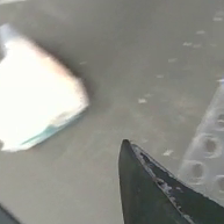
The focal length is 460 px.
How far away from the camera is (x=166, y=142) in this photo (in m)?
0.334

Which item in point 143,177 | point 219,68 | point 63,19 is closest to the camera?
point 143,177

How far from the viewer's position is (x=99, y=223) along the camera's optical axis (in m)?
0.343

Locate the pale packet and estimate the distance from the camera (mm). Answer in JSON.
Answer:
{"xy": [22, 97], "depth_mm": 330}

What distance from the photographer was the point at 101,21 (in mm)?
352

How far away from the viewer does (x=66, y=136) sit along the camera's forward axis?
1.161 feet

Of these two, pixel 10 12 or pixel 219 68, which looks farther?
pixel 10 12

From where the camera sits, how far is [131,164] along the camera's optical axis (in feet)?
0.429

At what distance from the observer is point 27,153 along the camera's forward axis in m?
0.361

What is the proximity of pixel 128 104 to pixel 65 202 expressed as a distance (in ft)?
0.291

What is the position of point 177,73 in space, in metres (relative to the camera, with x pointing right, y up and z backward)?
(0.046, 0.028, -0.335)

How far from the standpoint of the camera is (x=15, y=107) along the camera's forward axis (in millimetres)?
332

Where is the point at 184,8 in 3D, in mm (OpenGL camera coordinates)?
(52, 75, -337)

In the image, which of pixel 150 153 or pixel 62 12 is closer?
pixel 150 153

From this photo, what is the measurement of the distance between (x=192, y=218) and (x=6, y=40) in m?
0.279

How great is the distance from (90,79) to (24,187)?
100 mm

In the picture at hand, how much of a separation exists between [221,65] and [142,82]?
0.186ft

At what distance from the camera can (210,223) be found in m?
0.088
